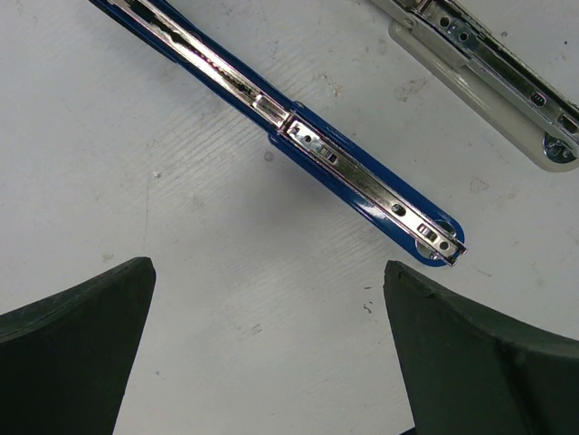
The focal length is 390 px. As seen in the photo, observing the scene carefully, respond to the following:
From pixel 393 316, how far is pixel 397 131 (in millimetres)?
157

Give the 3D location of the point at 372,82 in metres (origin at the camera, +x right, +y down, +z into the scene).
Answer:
(0.053, -0.087, 0.254)

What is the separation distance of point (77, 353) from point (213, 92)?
0.199 meters

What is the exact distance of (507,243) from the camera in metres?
0.277

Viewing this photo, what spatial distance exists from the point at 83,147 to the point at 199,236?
9.9cm

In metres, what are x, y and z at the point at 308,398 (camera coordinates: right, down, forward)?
(0.015, 0.141, 0.304)

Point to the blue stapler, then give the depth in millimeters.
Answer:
[353,177], 243 millimeters

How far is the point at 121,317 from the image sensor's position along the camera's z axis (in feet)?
0.390

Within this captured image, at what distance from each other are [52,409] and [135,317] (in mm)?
48

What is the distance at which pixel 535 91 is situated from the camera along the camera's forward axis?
22.9 centimetres

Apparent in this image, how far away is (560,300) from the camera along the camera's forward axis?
286mm

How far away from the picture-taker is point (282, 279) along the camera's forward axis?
0.283 meters

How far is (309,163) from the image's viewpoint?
243mm

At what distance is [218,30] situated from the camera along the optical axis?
248 millimetres

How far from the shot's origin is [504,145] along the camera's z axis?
0.862ft

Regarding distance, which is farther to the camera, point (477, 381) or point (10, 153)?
point (10, 153)

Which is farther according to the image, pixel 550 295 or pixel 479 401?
pixel 550 295
